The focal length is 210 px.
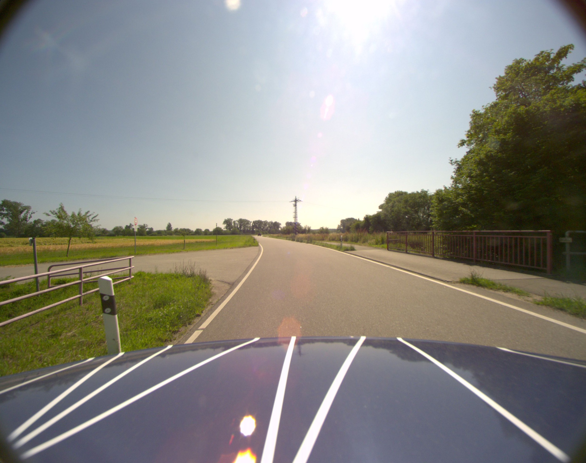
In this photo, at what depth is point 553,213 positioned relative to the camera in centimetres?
694

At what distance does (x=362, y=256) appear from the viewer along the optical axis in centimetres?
1204

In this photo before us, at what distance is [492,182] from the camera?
8028 millimetres

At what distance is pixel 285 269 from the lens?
8.98 meters

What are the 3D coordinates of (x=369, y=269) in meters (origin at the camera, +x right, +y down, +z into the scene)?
(3.04, 1.42, 8.25)

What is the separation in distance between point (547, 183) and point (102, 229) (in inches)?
1165

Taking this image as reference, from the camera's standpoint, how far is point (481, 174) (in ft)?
31.0

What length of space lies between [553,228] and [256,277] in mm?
11001

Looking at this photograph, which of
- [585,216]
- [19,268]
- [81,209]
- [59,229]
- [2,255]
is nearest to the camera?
[585,216]

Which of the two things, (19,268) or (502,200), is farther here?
(19,268)

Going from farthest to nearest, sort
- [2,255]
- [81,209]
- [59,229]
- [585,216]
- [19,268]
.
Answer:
[2,255] → [81,209] → [59,229] → [19,268] → [585,216]

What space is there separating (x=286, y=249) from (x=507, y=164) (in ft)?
47.1

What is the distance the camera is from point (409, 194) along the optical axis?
66.6 m

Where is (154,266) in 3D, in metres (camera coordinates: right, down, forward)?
(-7.43, 1.74, 10.95)

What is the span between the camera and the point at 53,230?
52.3 ft

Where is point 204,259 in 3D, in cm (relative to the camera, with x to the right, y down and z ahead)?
(-606, 170, 1383)

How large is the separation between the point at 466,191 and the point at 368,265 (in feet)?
17.9

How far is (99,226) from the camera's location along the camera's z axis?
19182mm

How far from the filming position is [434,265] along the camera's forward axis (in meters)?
8.42

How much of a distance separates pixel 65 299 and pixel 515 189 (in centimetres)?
1514

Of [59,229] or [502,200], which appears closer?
[502,200]

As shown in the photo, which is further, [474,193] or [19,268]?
[19,268]

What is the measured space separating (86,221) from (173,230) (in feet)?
27.8
